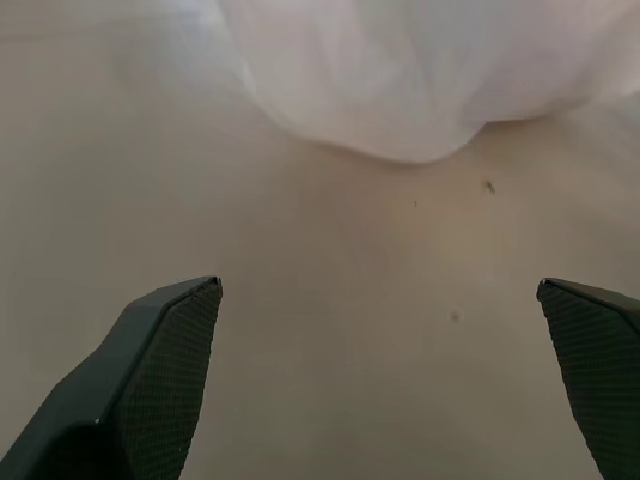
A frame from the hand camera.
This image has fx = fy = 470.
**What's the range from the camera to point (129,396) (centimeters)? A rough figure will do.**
6 cm

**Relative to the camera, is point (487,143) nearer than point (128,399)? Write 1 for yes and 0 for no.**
0

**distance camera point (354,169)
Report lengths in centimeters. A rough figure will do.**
20 cm

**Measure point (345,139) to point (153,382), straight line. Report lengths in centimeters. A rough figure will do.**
16 cm

